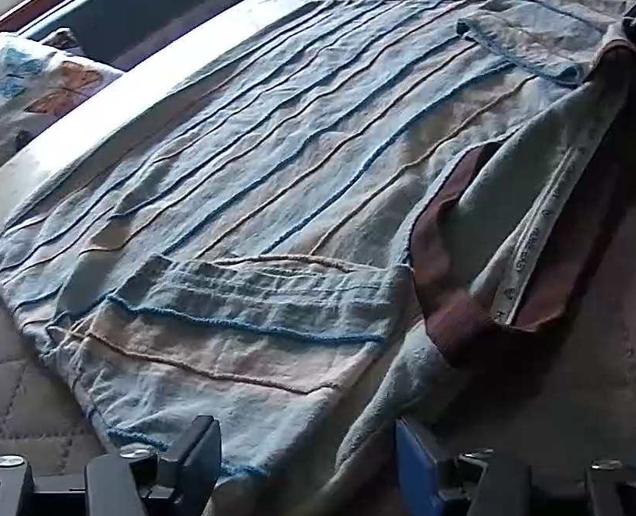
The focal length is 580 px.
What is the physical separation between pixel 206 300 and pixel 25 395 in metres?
0.116

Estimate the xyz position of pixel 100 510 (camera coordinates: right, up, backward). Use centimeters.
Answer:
(-3.4, -3.9, -8.0)

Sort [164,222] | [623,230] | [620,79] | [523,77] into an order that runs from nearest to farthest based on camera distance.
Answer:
[623,230], [620,79], [523,77], [164,222]

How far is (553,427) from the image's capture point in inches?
6.26

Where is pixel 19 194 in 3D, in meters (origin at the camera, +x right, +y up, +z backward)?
(-0.282, 0.063, -0.497)

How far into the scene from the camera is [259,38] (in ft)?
1.753

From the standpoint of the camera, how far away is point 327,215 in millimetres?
272

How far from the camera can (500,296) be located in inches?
7.63

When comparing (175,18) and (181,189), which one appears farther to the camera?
(175,18)

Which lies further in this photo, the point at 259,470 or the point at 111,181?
the point at 111,181

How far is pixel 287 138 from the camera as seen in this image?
356mm

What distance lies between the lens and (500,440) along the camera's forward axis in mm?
163

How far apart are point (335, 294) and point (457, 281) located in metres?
0.047

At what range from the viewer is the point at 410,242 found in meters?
0.228

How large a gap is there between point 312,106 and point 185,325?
200mm

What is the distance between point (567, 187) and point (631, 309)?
0.190ft

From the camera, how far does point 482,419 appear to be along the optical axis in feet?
0.560
